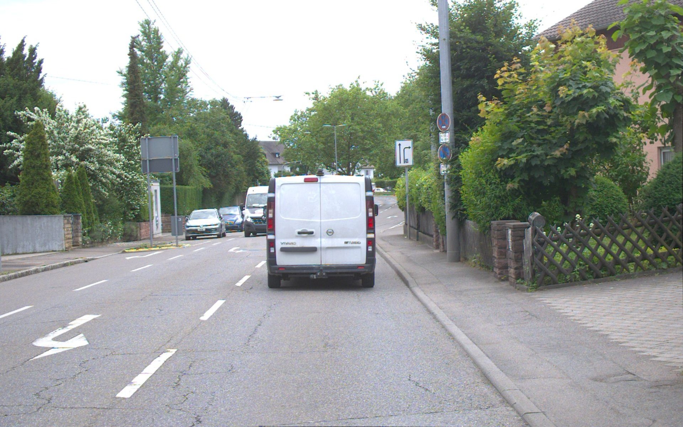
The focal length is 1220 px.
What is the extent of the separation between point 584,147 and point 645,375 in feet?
37.9

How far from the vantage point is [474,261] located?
2596cm

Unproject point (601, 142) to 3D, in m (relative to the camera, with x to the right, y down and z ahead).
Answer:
(4.45, -1.12, 20.66)

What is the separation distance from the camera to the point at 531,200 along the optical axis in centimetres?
2124

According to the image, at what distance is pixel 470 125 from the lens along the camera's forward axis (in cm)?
2682

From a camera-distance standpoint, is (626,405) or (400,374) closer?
(626,405)

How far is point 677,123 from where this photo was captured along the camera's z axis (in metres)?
34.7

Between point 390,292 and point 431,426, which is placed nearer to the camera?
point 431,426

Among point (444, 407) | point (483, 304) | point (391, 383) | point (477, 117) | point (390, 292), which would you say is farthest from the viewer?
point (477, 117)

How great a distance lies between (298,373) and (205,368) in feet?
2.98

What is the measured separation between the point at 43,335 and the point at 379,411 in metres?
6.63

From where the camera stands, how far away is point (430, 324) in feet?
48.9

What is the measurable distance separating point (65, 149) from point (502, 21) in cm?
2645

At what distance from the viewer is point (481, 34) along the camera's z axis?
26259 millimetres

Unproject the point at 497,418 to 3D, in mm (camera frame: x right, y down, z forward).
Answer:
(1109, 1462, 8552)

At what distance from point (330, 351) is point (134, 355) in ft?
6.40

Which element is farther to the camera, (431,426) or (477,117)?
(477,117)

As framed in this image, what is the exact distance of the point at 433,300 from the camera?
18.1m

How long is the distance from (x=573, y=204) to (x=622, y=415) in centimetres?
1393

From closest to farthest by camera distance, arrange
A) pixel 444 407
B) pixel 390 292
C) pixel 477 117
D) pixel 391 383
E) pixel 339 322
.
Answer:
pixel 444 407 < pixel 391 383 < pixel 339 322 < pixel 390 292 < pixel 477 117

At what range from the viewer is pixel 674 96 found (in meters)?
28.3

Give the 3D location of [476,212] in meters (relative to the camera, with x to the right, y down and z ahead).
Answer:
(2.93, 0.08, 25.97)

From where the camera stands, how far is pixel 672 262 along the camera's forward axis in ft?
57.8
